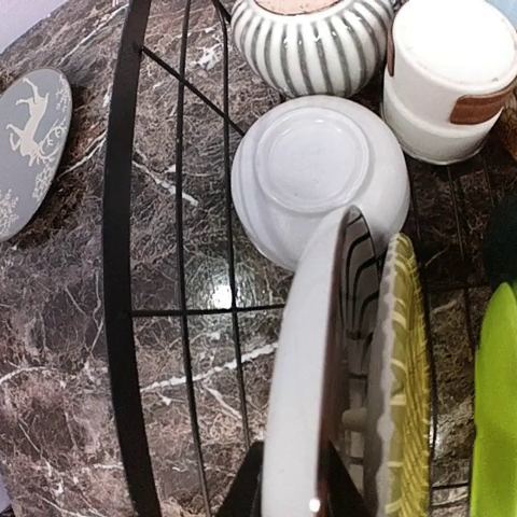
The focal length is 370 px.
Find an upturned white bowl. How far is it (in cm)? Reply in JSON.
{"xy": [315, 173], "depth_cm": 17.7}
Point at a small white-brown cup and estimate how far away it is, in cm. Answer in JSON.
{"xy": [449, 75], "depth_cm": 13.7}
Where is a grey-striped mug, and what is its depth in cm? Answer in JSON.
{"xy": [309, 44], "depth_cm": 17.1}
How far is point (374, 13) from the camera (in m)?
0.167
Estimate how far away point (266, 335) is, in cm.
25.6
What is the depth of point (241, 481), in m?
0.071
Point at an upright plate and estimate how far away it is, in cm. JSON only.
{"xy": [309, 357], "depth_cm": 8.4}
